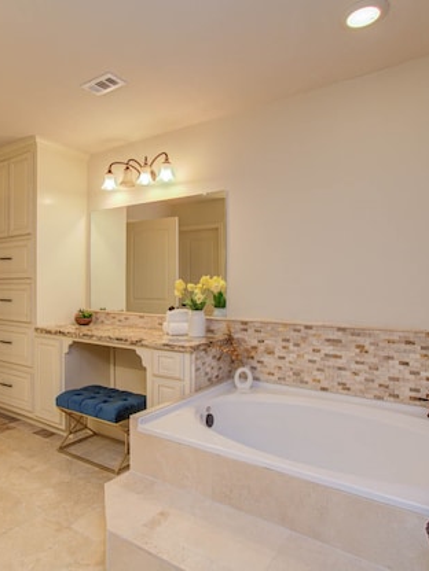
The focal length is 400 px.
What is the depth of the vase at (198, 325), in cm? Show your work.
Endpoints: (197, 310), (197, 337)
Actual span ≈ 18.8 cm
Span in the image = 337 - 310 = 27 px
Depth = focal length · actual span / span in the image = 400 · 18.8 / 27 = 278.5 cm
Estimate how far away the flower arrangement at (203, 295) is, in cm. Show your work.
Endpoints: (174, 294), (226, 290)
Actual span ≈ 36.1 cm
Span in the image = √((226 - 174)² + (294 - 290)²) = 52 px
Depth = focal length · actual span / span in the image = 400 · 36.1 / 52 = 277.7 cm
